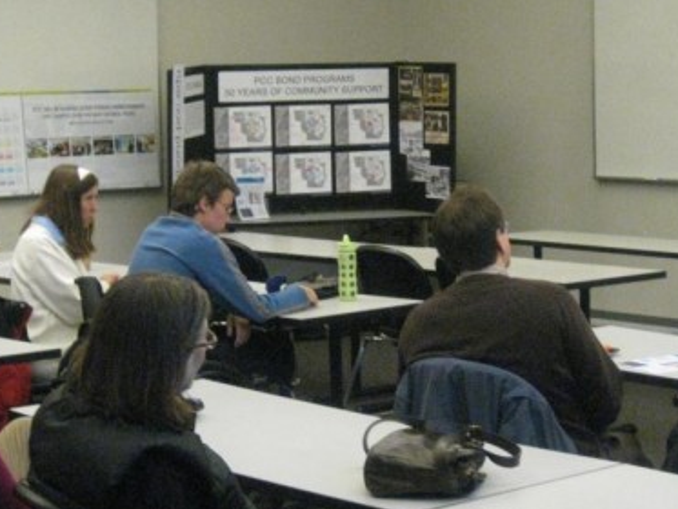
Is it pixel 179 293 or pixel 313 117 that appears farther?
pixel 313 117

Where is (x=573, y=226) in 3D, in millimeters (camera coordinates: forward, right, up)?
(9353, 1384, 166)

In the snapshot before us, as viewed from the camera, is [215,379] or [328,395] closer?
[215,379]

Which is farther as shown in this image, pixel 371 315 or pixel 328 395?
pixel 328 395

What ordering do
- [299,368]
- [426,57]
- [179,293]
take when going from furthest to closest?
[426,57] → [299,368] → [179,293]

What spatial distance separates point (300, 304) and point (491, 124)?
14.8 ft

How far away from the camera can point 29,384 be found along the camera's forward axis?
512 cm

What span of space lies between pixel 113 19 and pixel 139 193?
3.34ft

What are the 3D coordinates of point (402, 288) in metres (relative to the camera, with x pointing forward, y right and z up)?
(6.35, 0.25, -0.13)

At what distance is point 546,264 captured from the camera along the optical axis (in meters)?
6.86

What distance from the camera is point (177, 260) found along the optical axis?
5272mm

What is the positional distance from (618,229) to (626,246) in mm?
1331

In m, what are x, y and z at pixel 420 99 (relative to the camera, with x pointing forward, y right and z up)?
(9.32, 0.48, 0.91)

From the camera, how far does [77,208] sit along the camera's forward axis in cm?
551

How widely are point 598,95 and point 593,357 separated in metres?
5.60

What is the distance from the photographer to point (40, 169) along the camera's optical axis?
8685mm

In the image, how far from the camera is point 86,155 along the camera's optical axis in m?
8.89

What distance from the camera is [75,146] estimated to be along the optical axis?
8846 millimetres

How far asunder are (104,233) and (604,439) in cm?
566

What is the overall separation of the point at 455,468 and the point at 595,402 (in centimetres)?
91

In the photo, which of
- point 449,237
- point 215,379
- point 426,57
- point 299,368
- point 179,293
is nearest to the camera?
point 179,293

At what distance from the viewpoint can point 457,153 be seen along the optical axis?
10059 mm

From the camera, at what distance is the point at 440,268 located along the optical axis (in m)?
6.23
